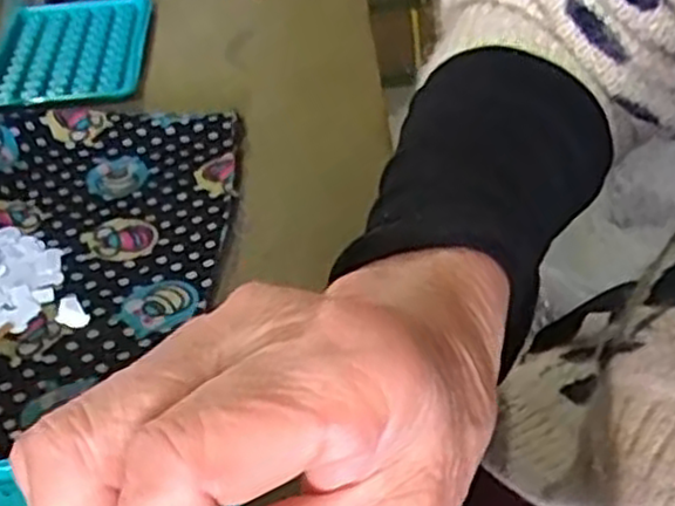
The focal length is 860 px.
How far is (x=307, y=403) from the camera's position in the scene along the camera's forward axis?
0.156 meters

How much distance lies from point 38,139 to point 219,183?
0.341ft

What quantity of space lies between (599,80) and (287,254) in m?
0.149

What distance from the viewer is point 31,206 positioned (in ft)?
1.383

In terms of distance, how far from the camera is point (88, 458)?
0.153 metres

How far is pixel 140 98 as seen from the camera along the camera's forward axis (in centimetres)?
50.5

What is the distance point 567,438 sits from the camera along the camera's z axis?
14.56 inches

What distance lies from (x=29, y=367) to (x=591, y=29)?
25.1 centimetres

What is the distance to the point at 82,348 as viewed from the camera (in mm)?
347

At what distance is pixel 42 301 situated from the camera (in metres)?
0.367

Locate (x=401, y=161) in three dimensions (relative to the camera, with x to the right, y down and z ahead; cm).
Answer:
(2.2, -3.2, 30.6)

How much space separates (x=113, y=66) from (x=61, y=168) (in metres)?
0.122

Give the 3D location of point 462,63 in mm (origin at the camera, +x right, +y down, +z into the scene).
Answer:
(47, -71, 333)

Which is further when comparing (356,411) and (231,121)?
(231,121)

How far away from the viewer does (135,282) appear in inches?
14.79

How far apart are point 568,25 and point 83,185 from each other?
0.242 meters

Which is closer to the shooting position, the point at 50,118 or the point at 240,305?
the point at 240,305

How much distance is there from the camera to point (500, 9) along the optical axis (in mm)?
341

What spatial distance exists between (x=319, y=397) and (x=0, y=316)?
247 mm

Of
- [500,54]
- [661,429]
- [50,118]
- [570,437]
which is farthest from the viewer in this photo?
[50,118]

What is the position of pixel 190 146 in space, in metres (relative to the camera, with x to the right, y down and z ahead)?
(-0.077, -0.056, 0.451)

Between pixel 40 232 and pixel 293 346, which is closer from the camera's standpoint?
pixel 293 346

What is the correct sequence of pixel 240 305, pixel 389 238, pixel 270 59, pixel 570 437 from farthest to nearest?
pixel 270 59
pixel 570 437
pixel 389 238
pixel 240 305
